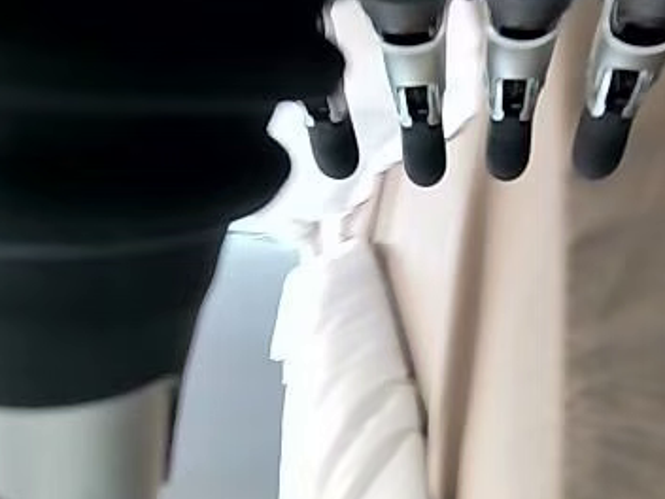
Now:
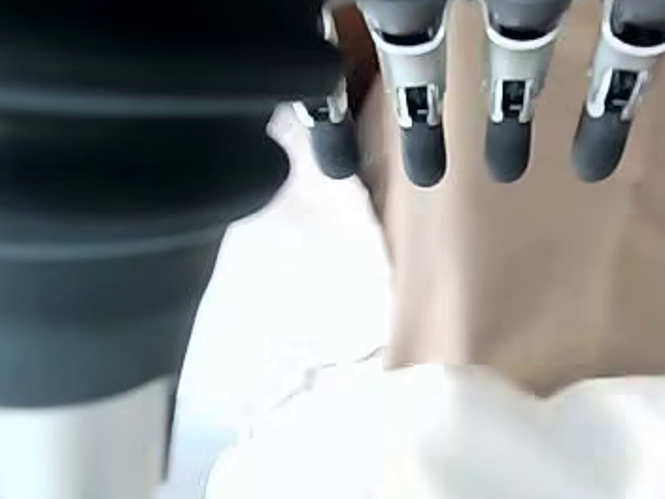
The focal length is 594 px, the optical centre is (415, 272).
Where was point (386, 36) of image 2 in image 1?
on the gripper
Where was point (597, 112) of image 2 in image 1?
on the gripper
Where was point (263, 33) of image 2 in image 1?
on the gripper
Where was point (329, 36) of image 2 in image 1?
on the gripper
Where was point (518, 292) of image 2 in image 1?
hidden
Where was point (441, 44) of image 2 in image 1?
on the gripper
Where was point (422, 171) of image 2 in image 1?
on the gripper
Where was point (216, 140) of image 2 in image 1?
on the gripper
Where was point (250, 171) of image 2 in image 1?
on the gripper
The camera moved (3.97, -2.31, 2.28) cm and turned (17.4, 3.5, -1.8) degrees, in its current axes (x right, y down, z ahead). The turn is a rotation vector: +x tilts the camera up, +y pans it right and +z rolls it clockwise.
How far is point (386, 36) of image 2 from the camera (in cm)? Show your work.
Same point in image 1: it moves with the camera, so can't triangulate
Estimated depth: about 12.7 cm
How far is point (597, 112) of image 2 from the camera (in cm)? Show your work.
Same point in image 1: it moves with the camera, so can't triangulate
Estimated depth: about 14.9 cm
